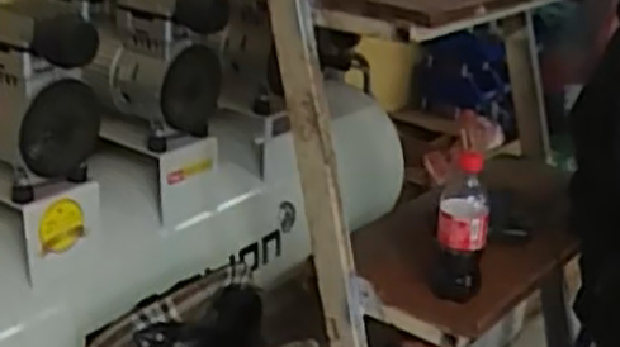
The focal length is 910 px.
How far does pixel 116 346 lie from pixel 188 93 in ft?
1.072

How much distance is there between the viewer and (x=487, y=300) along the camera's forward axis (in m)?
1.162

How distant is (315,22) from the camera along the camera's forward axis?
101.2 centimetres

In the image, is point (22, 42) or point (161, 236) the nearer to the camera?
point (22, 42)

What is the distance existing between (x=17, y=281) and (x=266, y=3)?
43.5 centimetres

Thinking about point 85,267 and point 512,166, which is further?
point 512,166

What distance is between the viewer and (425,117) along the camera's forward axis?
2.057 m

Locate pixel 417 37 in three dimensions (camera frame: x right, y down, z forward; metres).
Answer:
(0.118, -0.149, 0.986)

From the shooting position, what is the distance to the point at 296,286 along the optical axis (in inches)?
62.76

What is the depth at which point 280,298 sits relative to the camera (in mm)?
1620

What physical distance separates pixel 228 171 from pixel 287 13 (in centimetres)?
39.2

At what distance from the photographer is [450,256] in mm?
1133

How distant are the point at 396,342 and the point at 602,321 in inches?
16.47

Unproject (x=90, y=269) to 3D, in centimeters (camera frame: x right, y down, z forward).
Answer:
(-29.1, 12.7, 120.4)

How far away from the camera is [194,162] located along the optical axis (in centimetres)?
116.8

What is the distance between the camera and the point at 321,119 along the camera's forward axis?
1.073 m

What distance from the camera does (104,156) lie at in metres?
1.184

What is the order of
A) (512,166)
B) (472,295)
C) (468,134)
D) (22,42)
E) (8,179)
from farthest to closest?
(468,134)
(512,166)
(472,295)
(8,179)
(22,42)

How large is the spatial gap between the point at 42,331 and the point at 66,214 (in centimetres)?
15.4

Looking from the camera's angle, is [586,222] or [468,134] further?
[468,134]

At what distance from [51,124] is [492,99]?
1.317m

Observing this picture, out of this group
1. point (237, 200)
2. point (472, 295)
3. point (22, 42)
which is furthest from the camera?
point (237, 200)

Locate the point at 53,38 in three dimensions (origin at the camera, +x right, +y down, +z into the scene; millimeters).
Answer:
(-251, -132, 884)
